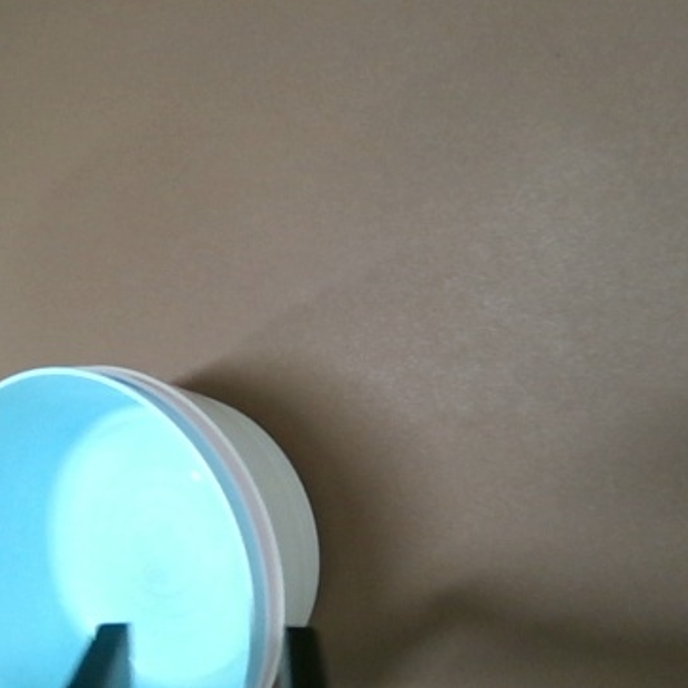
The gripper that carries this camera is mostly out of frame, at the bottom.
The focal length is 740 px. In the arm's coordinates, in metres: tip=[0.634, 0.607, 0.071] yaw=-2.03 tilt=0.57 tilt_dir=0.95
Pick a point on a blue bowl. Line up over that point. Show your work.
Blue bowl: pixel (92, 580)
Going straight down, the gripper lands at: (251, 645)
Offset right in the picture ~ -0.092 m
Offset up in the picture ~ -0.006 m (measured in the arm's xy plane; from this camera angle, the point appears above the landing spot)
Picture right, in the arm's axes = (cos(yaw), sin(yaw)) = (cos(-2.03), sin(-2.03)) = (-0.443, -0.896)
Picture up, in the arm's axes = (-sin(yaw), cos(yaw)) = (0.896, -0.443)
Move = offset right * picture right + offset up * picture up = -0.092 * (-0.443, -0.896) + (-0.006) * (0.896, -0.443) = (0.035, 0.085) m
Target = tip + move = (0.634, 0.607) + (0.035, 0.085) = (0.669, 0.692) m
Distance to move = sqrt(0.035**2 + 0.085**2) = 0.092 m
Lined up already (within 0.02 m)? 0.092 >= 0.02, so no
